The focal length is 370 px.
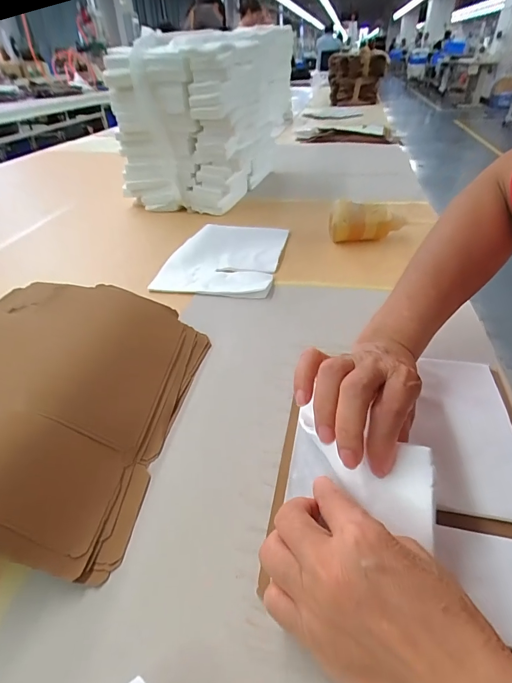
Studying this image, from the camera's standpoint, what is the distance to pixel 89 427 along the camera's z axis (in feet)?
0.988

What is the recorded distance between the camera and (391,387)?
248 millimetres

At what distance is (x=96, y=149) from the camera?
4.210 feet

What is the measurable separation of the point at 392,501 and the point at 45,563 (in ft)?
0.729

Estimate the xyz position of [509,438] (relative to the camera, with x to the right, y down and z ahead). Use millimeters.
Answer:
(208, 80, 305)

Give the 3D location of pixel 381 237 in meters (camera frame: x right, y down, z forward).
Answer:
(0.212, -0.174, 0.625)

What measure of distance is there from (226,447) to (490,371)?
0.883ft

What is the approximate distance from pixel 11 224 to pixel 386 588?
1316 millimetres

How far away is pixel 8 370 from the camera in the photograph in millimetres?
329

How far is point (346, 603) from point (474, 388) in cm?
25.3

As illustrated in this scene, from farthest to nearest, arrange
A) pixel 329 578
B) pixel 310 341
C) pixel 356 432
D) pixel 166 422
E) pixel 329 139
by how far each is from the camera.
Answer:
pixel 329 139
pixel 310 341
pixel 166 422
pixel 356 432
pixel 329 578

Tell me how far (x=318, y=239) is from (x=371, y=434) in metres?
0.458

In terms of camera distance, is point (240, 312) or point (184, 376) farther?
point (240, 312)

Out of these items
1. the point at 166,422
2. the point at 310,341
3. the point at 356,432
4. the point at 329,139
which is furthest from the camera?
the point at 329,139

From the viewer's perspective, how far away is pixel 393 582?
177 mm

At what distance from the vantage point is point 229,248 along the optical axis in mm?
615

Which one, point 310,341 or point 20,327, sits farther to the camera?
point 310,341

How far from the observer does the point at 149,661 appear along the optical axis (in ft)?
0.701

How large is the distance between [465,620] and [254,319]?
1.178 feet

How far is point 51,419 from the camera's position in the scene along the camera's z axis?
0.926ft

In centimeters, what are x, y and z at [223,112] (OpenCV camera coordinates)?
(-5.8, -40.4, 65.6)

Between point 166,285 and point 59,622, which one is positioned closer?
point 59,622

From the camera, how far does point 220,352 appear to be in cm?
42.7
